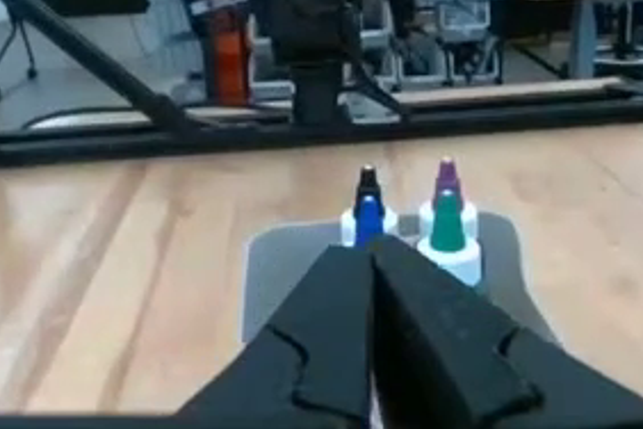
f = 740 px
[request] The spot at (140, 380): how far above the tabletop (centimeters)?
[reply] 0.0
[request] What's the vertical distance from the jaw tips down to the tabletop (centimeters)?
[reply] 20.5
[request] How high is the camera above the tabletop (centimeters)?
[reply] 25.9
